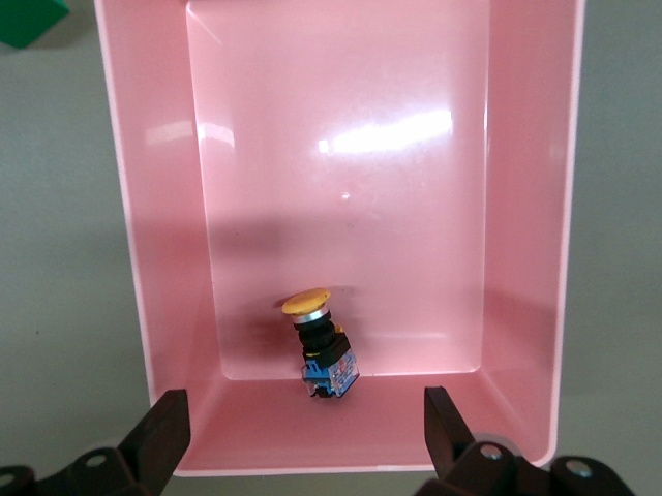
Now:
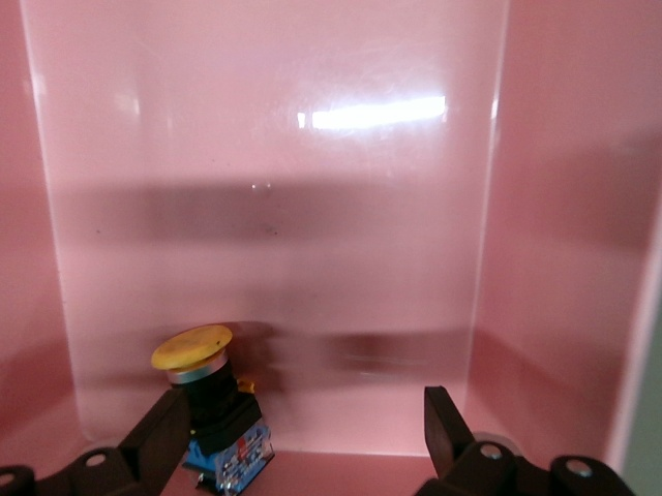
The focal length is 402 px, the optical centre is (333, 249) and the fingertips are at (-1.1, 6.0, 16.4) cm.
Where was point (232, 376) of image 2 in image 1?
[331, 321]
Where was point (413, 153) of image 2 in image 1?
[435, 164]
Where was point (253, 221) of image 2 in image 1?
[339, 220]
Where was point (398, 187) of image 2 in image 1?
[428, 189]
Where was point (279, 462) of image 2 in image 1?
[362, 381]
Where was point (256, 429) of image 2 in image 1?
[348, 355]
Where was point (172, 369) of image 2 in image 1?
[296, 314]
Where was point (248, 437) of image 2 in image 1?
[344, 359]
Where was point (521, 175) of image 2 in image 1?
[504, 176]
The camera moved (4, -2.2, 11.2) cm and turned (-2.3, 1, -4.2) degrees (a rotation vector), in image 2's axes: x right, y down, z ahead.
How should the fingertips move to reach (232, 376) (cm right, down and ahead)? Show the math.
In image 1: (331, 321)
Lens distortion: small
Corrected for the turn = (331, 321) rotated by (2.3, -1, 4.2) degrees = (319, 304)
Parallax in x = 319 - 232 = 87 px
Pixels from centre = 319 - 333 = -14 px
Depth = (focal length * move right - pixels from centre * move ahead) / parallax = (402 * 4 - (-14) * 11.2) / 87 = (1608 - (-156.8)) / 87 = 1764.8 / 87 = 20.3 cm
Right of the camera = (x - centre x) * depth / focal length = (232 - 333) * 20.3 / 402 = -5.1 cm
Down from the camera = (y - centre y) * depth / focal length = (376 - 249) * 20.3 / 402 = 6.4 cm
From the fingertips = (right, down, depth) - fingertips = (-5.1, 6.4, 20.3) - (-1.1, 6.0, 16.4) = (-4.0, 0.4, 3.9) cm
Would closing now pinch that exact spot? no
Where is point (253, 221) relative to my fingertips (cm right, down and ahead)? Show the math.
In image 1: (339, 220)
Lens distortion: small
Corrected for the turn = (339, 220) rotated by (2.3, -1, 4.2) degrees = (335, 204)
Parallax in x = 335 - 253 = 82 px
Pixels from centre = 335 - 333 = 2 px
Depth = (focal length * move right - pixels from centre * move ahead) / parallax = (402 * 4 - 2 * 11.2) / 82 = (1608 - 22.4) / 82 = 1585.6 / 82 = 19.3 cm
Right of the camera = (x - centre x) * depth / focal length = (253 - 333) * 19.3 / 402 = -3.8 cm
Down from the camera = (y - centre y) * depth / focal length = (221 - 249) * 19.3 / 402 = -1.3 cm
From the fingertips = (right, down, depth) - fingertips = (-3.8, -1.3, 19.3) - (-1.1, 6.0, 16.4) = (-2.7, -7.3, 2.9) cm
Would closing now pinch that exact spot? no
